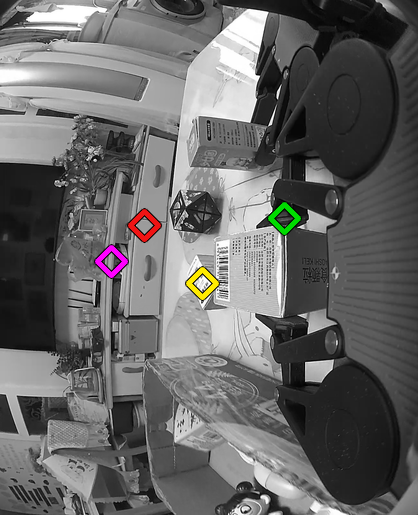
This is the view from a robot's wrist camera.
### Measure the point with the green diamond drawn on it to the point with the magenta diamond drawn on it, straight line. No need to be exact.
1.20 m

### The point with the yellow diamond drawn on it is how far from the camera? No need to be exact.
0.27 m

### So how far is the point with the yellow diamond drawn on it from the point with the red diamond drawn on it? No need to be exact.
1.06 m

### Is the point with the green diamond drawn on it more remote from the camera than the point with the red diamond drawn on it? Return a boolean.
False

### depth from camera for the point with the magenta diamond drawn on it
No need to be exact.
1.19 m

